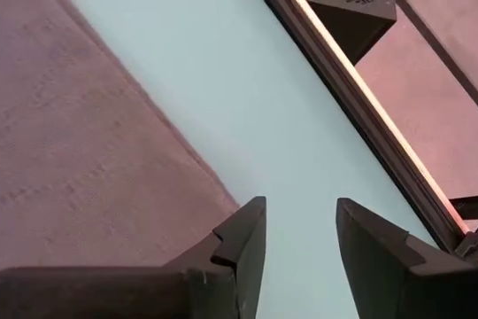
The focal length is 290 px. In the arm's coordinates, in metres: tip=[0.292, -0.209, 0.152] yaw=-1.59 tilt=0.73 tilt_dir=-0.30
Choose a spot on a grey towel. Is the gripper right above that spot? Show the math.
Grey towel: at (107, 196)
Where the gripper would land: (243, 238)
Offset right in the image ≈ -0.117 m
Offset up in the image ≈ 0.032 m
Image right, in the arm's axes = (cos(yaw), sin(yaw)) = (cos(-1.59), sin(-1.59)) = (-0.019, -1.000)
Image up, in the arm's axes = (-sin(yaw), cos(yaw)) = (1.000, -0.019)
Move = offset right × image right + offset up × image up = -0.117 × (-0.019, -1.000) + 0.032 × (1.000, -0.019) = (0.034, 0.116) m
New position = tip + move = (0.292, -0.209) + (0.034, 0.116) = (0.326, -0.093) m
Length of the move = √(0.034² + 0.116²) = 0.121 m
Lined up (within 0.02 m)? 0.121 ≥ 0.02, so no
